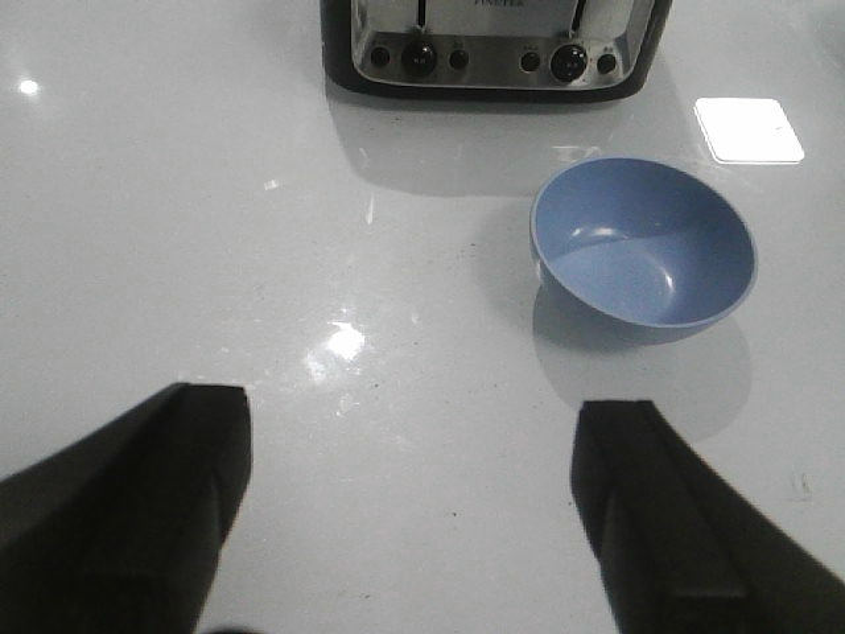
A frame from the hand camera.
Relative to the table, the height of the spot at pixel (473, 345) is 0 mm.
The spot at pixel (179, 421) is 259 mm above the table.
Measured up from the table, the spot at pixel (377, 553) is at 0 mm.
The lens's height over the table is 353 mm.
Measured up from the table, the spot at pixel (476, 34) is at 66 mm.
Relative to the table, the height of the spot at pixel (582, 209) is 25 mm.
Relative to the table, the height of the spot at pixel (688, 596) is 278 mm.
